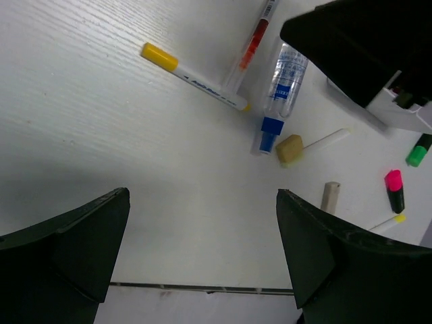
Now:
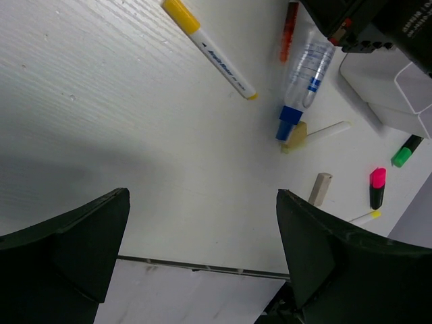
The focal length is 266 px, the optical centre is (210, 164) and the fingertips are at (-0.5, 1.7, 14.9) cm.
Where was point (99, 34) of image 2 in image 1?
[90, 86]
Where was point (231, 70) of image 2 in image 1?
[217, 91]
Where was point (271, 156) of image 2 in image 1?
[270, 171]
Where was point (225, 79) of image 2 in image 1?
[215, 99]
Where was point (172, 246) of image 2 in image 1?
[183, 269]
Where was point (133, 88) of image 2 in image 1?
[126, 127]
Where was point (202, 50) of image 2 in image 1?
[187, 81]
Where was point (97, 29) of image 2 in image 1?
[88, 82]
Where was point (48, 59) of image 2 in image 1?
[49, 113]
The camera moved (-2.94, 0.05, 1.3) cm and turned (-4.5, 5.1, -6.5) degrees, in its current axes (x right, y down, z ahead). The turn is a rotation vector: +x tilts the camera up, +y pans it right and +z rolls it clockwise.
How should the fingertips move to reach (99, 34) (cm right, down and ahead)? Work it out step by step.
Same point in image 1: (90, 86)
Lens distortion: small
Corrected for the turn = (90, 86) rotated by (4.5, -5.1, 6.5) degrees = (68, 43)
Disparity in x = 68 − 99 = -31 px
Pixels from centre = 68 − 210 = -142 px
Depth = (focal length × move right − pixels from centre × move ahead) ÷ disparity = (266 × (-2.94) − (-142) × 1.3) ÷ (-31) = (-782.04 − (-184.6)) ÷ (-31) = -597.44 ÷ (-31) = 19.3 cm
Right of the camera ≈ -8.2 cm
Down from the camera ≈ -9.5 cm
From the fingertips = (right, down, depth) − fingertips = (-8.2, -9.5, 19.3) − (-0.5, 1.7, 14.9) = (-7.7, -11.2, 4.4) cm
If I closed now, would that point be between the fingertips? no
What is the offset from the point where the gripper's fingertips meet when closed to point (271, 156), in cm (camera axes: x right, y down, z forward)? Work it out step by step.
Same point in image 1: (270, 171)
Lens distortion: small
Corrected for the turn = (270, 171) rotated by (4.5, -5.1, 6.5) degrees = (246, 155)
Disparity in x = 246 − 271 = -25 px
Pixels from centre = 246 − 210 = 36 px
Depth = (focal length × move right − pixels from centre × move ahead) ÷ disparity = (266 × (-2.94) − 36 × 1.3) ÷ (-25) = (-782.04 − 46.8) ÷ (-25) = -828.84 ÷ (-25) = 33.2 cm
Right of the camera = (x − centre x) × depth ÷ focal length = (271 − 210) × 33.2 ÷ 266 = 7.6 cm
Down from the camera = (y − centre y) × depth ÷ focal length = (156 − 164) × 33.2 ÷ 266 = -1.0 cm
From the fingertips = (right, down, depth) − fingertips = (7.6, -1.0, 33.2) − (-0.5, 1.7, 14.9) = (8.1, -2.7, 18.3) cm
If I closed now, would that point be between the fingertips? no
